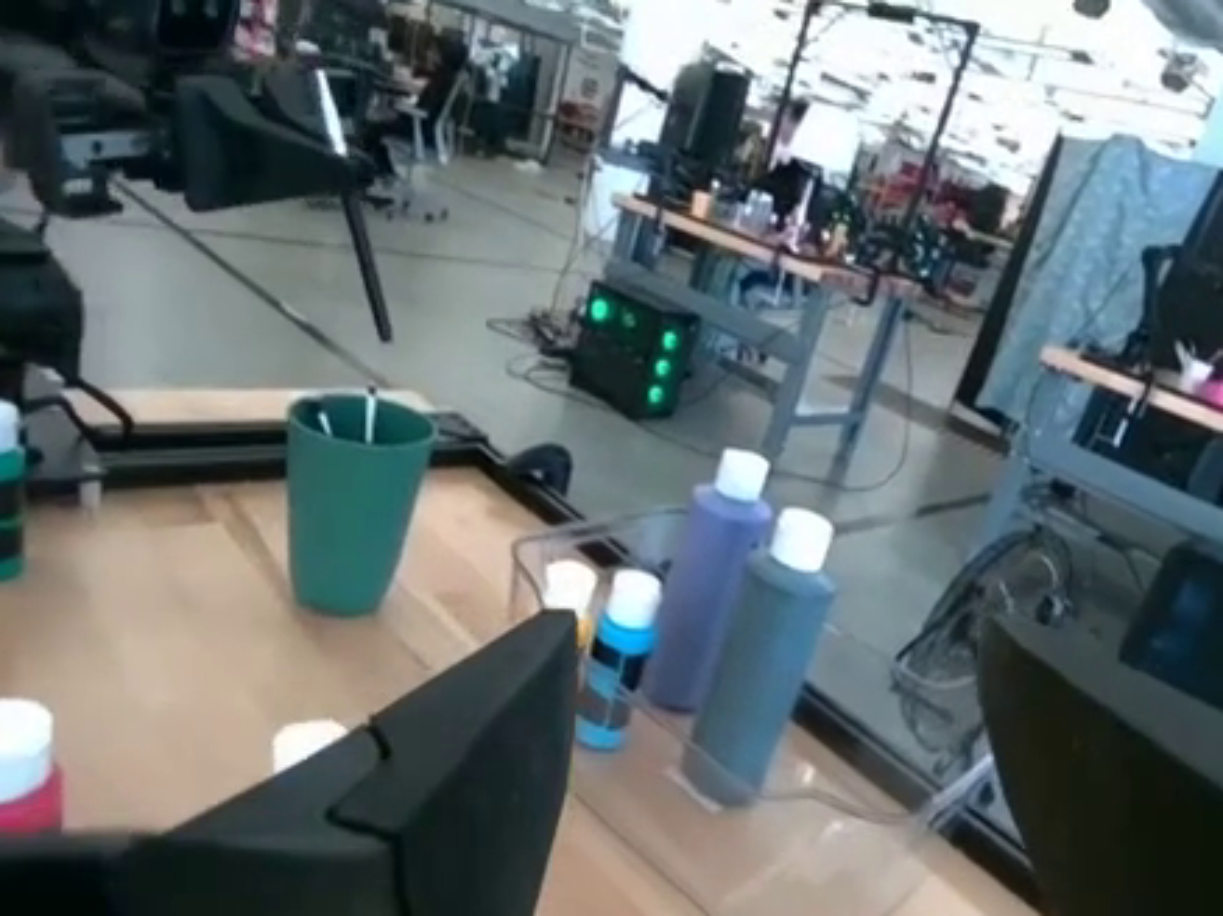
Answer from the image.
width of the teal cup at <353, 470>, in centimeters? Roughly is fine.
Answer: About 7 cm.
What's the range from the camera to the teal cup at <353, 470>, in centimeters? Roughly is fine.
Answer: The teal cup at <353, 470> sits about 52 cm away.
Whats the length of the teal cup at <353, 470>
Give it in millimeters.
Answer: It measures roughly 137 mm.
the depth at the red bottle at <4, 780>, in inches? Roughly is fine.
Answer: I'd say 11 in.
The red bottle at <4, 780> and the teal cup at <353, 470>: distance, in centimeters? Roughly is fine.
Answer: Roughly 26 cm.
